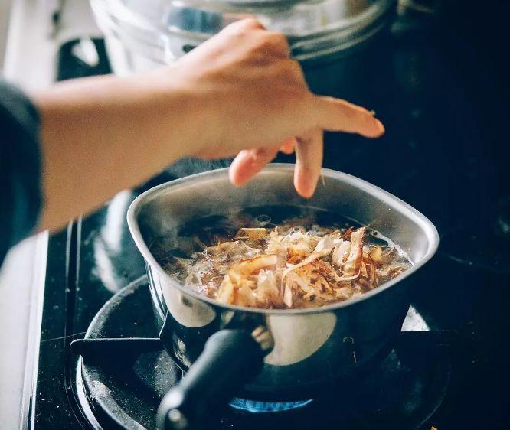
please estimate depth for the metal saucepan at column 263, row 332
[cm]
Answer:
about 48.3 cm
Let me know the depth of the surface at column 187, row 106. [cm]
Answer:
about 47.2 cm
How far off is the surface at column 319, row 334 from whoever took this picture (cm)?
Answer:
about 49.2 cm
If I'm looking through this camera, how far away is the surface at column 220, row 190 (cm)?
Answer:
about 60.0 cm
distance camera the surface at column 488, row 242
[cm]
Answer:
about 69.0 cm
